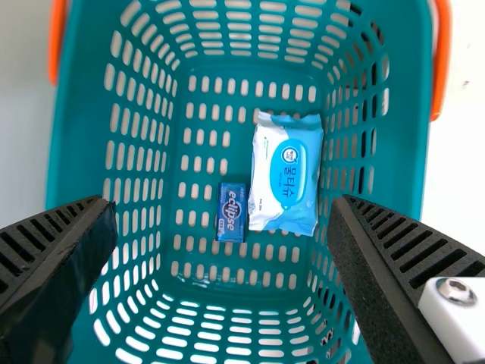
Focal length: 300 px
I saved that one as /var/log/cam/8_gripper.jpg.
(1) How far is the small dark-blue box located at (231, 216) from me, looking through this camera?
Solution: 15.0 inches
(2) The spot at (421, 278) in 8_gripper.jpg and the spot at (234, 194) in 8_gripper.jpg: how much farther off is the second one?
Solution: 12.1 inches
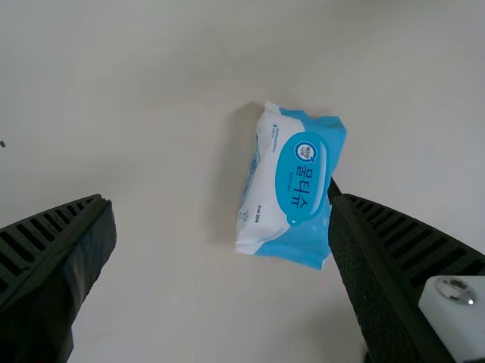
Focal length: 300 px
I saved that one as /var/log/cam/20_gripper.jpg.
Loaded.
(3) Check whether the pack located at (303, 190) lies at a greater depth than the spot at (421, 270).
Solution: yes
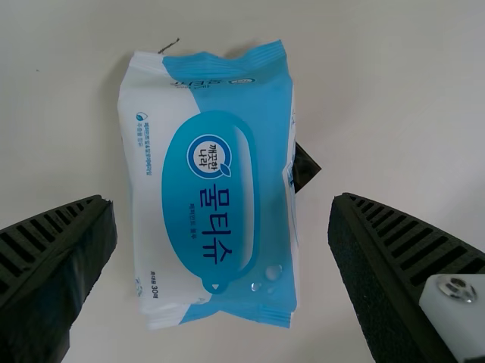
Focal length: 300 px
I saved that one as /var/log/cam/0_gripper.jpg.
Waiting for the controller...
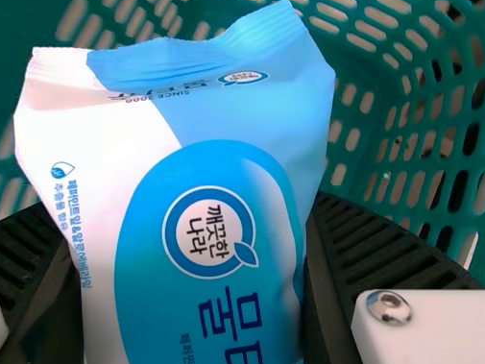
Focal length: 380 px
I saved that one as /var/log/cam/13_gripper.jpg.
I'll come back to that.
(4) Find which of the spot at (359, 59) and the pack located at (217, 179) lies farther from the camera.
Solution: the spot at (359, 59)
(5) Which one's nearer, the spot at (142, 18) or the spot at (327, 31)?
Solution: the spot at (142, 18)
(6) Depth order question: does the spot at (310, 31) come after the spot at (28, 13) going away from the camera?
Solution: yes
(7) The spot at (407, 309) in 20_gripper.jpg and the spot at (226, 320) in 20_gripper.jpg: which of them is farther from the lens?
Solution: the spot at (226, 320) in 20_gripper.jpg
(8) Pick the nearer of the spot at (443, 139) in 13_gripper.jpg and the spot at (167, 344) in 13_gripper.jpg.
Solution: the spot at (167, 344) in 13_gripper.jpg
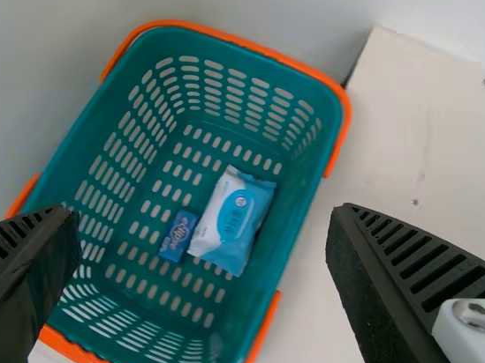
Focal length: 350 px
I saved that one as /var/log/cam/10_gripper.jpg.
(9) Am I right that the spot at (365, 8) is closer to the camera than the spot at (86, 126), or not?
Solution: no
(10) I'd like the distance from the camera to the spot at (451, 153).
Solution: 17.2 inches
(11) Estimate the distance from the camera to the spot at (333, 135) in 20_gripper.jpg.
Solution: 10.5 inches
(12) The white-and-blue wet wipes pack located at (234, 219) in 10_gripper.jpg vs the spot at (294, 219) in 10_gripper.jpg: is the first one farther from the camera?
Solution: yes
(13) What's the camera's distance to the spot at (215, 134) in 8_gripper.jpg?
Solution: 15.9 inches
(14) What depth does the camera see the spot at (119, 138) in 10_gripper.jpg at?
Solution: 17.1 inches
